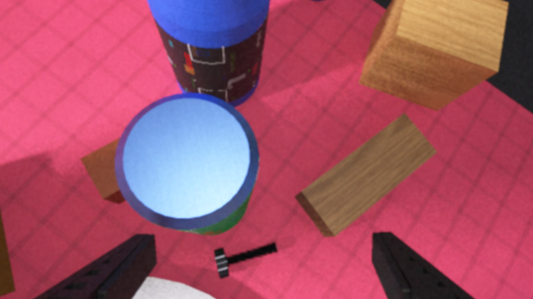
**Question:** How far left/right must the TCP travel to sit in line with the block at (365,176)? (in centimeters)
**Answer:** right by 6.0

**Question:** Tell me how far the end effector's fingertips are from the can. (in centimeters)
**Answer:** 4.0

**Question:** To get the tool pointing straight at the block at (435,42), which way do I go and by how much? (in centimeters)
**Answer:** right by 10.2; up by 7.9

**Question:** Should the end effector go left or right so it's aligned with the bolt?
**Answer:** left

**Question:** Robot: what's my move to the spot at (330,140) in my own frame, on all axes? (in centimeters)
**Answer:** right by 4.1; up by 0.8; forward by 16.4

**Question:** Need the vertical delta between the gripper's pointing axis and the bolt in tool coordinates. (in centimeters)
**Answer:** down by 6.1

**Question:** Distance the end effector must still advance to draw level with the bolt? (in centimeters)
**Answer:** 10.6

